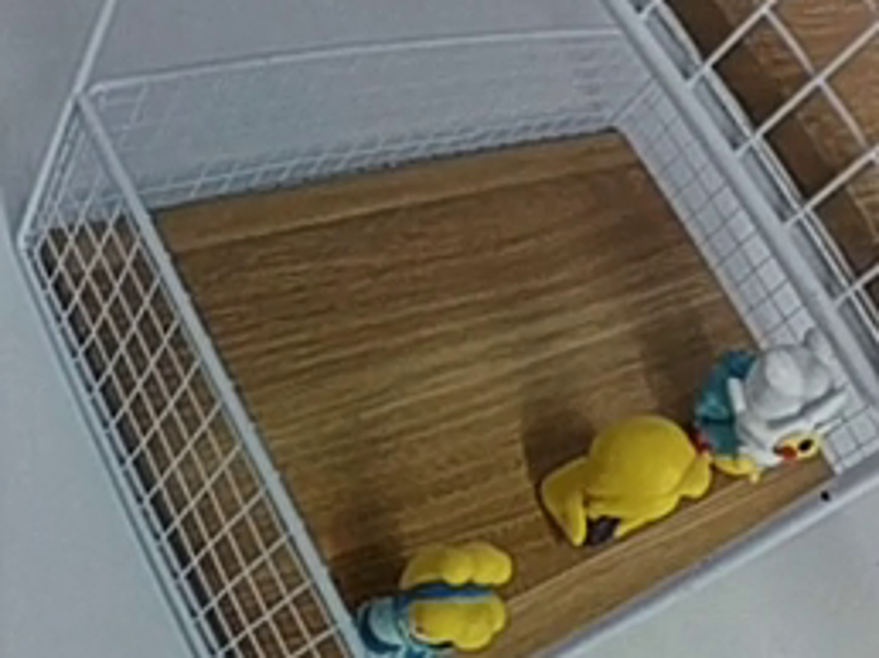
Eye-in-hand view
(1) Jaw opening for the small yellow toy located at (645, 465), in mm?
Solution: 33 millimetres
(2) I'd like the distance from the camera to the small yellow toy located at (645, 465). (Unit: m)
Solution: 0.371 metres
